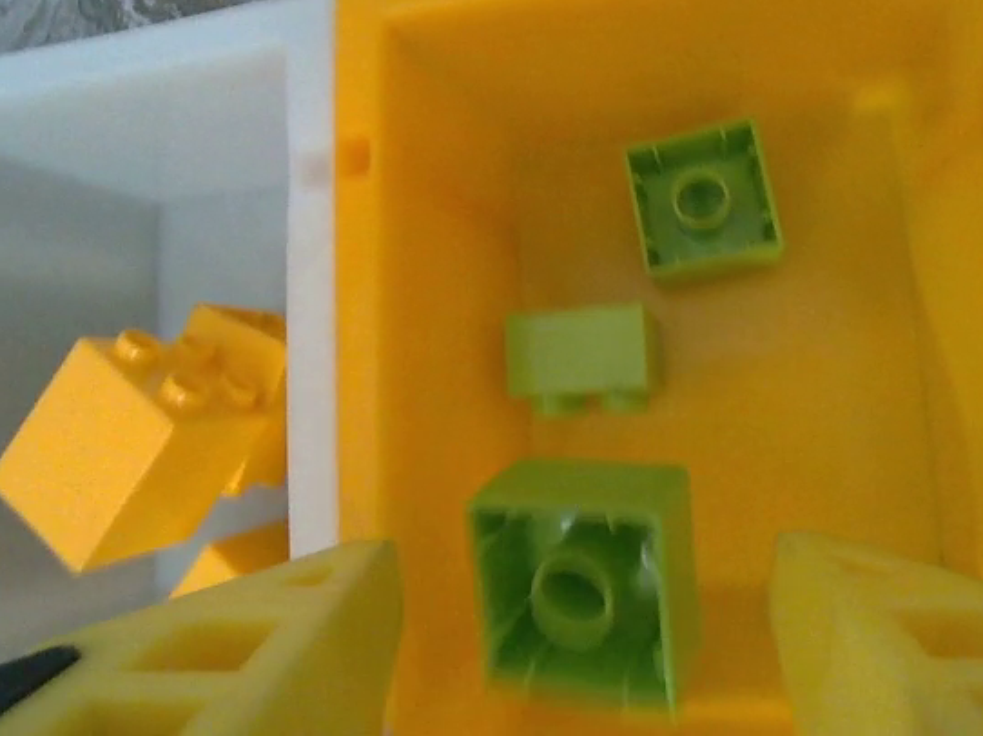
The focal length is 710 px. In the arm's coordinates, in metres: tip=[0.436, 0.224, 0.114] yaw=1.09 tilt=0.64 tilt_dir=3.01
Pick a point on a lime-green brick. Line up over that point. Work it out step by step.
Lime-green brick: at (579, 584)
Spot straight below the gripper: (628, 532)
Offset right in the image ≈ -0.009 m
Offset up in the image ≈ -0.009 m
Image right, in the arm's axes = (cos(yaw), sin(yaw)) = (cos(1.09), sin(1.09)) = (0.462, 0.887)
Image up, in the arm's axes = (-sin(yaw), cos(yaw)) = (-0.887, 0.462)
Move = offset right · image right + offset up · image up = -0.009 · (0.462, 0.887) + (-0.009) · (-0.887, 0.462) = (0.004, -0.012) m
New position = tip + move = (0.436, 0.224) + (0.004, -0.012) = (0.440, 0.212) m
Length of the move = √(0.004² + (-0.012)²) = 0.013 m
Lined up already (within 0.02 m)? 0.013 < 0.02, so yes
